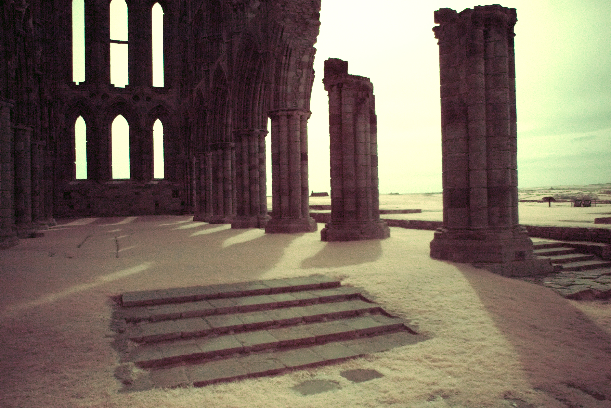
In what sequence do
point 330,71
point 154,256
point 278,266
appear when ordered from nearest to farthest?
point 278,266 < point 154,256 < point 330,71

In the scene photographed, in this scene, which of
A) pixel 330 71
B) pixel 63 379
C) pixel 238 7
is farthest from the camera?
pixel 238 7

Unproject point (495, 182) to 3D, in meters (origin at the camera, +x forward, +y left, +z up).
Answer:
(7.31, -3.15, 0.36)

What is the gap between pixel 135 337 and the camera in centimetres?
412

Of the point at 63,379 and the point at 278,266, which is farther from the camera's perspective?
the point at 278,266

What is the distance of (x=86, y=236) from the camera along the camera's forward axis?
1390 cm

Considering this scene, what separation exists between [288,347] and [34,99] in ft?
53.4

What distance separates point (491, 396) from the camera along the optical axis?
327cm

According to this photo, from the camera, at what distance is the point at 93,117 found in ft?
91.9

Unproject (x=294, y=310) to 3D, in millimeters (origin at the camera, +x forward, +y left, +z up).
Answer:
(4996, 130, -1203)

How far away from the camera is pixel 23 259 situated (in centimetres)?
838

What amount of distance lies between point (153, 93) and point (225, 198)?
1329cm

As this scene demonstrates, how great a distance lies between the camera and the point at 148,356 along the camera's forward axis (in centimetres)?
381

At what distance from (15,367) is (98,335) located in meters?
0.73

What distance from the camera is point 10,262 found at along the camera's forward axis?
26.1 feet

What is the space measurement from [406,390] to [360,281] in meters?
2.71

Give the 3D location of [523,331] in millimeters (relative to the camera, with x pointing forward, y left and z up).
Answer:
(4457, -2209, -1289)

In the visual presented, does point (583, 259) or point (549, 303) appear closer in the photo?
point (549, 303)

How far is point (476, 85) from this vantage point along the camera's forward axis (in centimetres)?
726

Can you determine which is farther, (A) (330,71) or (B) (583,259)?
(A) (330,71)

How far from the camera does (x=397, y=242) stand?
10.1 m

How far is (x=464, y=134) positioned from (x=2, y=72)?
11576mm

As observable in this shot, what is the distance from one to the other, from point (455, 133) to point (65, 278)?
6460mm
